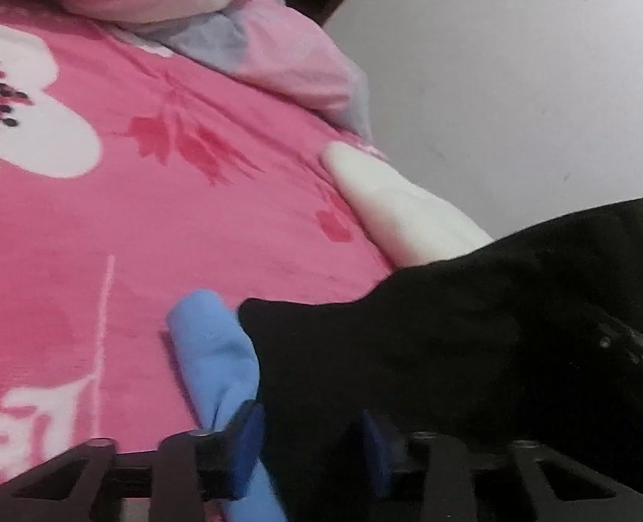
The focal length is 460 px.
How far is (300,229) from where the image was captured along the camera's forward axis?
358 mm

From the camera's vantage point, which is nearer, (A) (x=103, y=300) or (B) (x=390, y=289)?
(A) (x=103, y=300)

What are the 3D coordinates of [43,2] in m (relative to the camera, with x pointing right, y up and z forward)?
(-0.278, 0.274, 0.348)

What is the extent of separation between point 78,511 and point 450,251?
396mm

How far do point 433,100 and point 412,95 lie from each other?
0.295 feet

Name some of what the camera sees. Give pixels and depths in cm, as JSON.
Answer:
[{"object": "black garment", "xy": [462, 333], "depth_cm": 20.4}, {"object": "white pillow", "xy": [401, 212], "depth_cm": 44.7}, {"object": "light blue cloth", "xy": [214, 347], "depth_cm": 16.5}, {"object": "pink flowered bedsheet", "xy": [7, 286], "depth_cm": 14.6}]

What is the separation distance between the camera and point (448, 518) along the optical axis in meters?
0.064

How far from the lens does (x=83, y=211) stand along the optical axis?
0.687 feet

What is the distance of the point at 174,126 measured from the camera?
352mm

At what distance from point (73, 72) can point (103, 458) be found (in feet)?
1.102

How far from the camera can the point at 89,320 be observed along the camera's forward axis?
16.3cm

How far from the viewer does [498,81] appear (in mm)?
1331

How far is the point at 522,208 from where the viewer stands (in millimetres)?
1260

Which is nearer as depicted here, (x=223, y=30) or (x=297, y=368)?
(x=297, y=368)

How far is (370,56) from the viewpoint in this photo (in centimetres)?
169.1

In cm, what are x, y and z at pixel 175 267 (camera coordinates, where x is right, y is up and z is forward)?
(-7.4, -0.2, 22.6)

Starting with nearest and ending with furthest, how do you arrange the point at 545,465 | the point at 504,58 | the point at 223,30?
the point at 545,465 → the point at 223,30 → the point at 504,58

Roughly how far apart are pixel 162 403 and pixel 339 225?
29.1 centimetres
